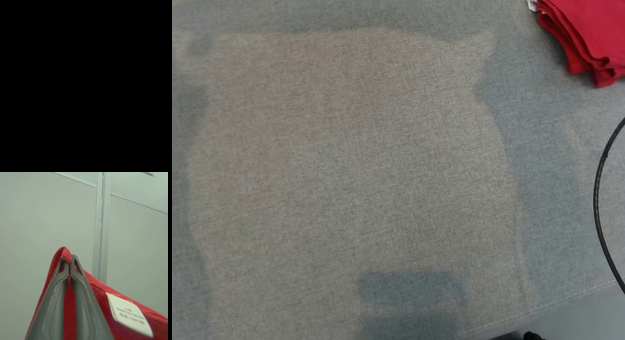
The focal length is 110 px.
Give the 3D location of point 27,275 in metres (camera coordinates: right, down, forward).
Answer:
(-0.197, 0.068, 0.377)

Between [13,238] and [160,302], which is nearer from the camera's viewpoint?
[13,238]

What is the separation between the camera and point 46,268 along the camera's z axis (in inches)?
16.16

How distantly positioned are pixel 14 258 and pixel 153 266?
0.675m

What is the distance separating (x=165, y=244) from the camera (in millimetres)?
731

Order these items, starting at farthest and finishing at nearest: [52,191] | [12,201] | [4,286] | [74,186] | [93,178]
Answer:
[93,178] > [74,186] > [52,191] > [12,201] > [4,286]

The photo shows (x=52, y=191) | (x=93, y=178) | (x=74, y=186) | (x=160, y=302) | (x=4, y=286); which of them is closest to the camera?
(x=4, y=286)

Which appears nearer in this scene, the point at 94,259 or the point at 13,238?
the point at 13,238

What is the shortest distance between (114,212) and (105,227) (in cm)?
10.4

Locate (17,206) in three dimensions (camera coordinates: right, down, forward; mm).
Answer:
(-245, -183, 377)

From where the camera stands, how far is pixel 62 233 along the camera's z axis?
45.5 centimetres

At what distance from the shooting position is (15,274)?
358 millimetres

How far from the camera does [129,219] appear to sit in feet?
2.070

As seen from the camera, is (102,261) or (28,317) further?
(102,261)

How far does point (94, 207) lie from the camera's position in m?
0.541

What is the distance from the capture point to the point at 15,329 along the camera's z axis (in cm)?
34.0

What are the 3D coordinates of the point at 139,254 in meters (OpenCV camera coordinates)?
(0.279, -0.011, 0.631)

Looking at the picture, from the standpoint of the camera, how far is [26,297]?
367 millimetres

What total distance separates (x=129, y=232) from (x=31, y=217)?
18.98 inches

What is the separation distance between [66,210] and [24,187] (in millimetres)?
187

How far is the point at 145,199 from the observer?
71.4 centimetres

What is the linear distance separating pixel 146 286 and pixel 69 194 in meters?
0.579

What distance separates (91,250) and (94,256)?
27 mm
